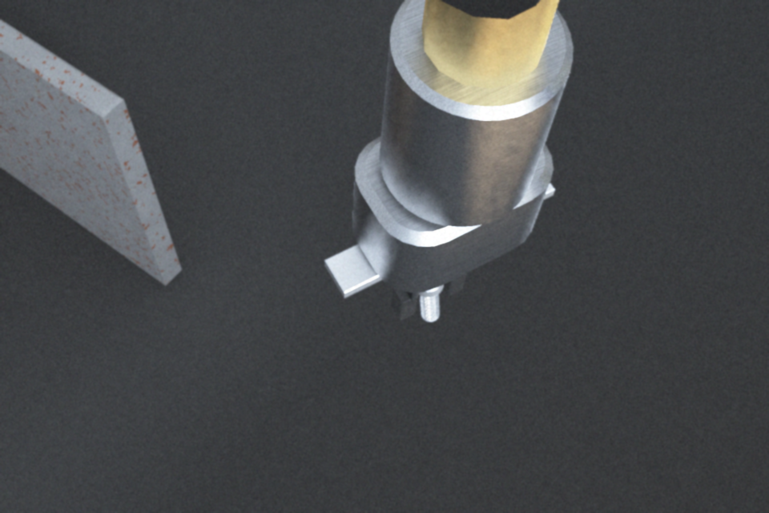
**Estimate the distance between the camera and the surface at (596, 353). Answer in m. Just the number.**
1.51

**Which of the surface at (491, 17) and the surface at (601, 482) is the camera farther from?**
surface at (601, 482)

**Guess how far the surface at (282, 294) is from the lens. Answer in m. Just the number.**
1.57

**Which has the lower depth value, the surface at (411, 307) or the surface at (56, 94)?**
surface at (411, 307)

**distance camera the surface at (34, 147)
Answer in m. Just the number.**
1.50

